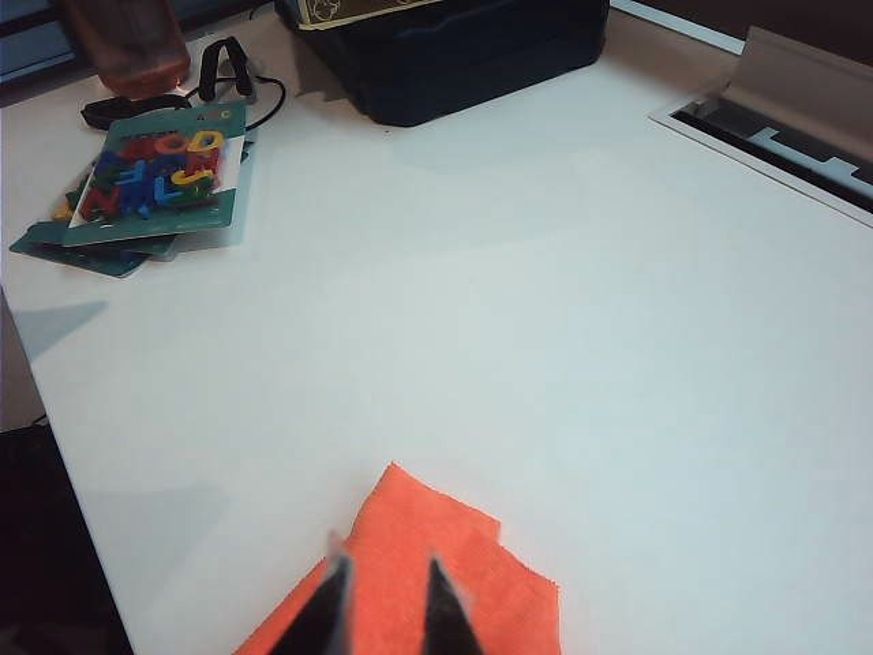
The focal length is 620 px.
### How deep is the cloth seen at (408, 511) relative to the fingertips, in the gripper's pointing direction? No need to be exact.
About 15 cm

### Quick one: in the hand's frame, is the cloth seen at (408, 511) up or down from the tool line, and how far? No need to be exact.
16 cm down

